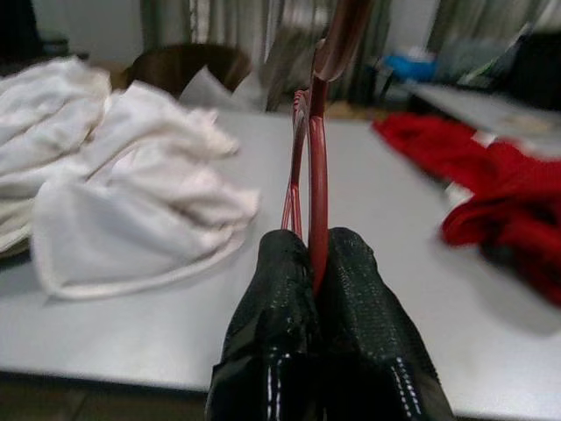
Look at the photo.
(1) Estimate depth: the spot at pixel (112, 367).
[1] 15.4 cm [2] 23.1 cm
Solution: 2
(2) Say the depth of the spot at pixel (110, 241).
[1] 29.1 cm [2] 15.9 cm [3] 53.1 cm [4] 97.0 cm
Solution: 1
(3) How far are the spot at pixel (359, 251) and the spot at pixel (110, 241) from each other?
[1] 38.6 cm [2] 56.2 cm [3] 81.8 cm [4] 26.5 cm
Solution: 4
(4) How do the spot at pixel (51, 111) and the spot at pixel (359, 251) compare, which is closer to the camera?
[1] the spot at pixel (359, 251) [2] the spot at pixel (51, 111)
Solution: 1
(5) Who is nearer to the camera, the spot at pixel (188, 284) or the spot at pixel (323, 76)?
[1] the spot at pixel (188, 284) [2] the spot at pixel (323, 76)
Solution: 2
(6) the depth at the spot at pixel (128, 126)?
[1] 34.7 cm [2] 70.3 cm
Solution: 1
